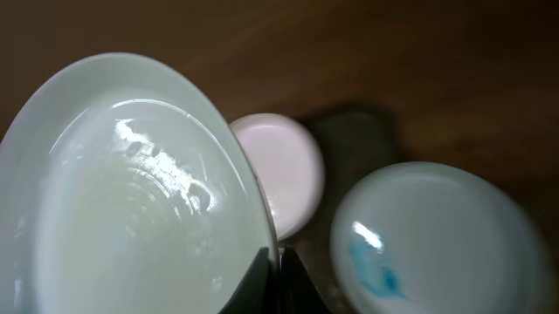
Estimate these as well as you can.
(1) Relative to the camera, is the spot at pixel (296, 118) nearer than the spot at pixel (514, 114)? Write 1 for yes and 0 for no.
Solution: 0
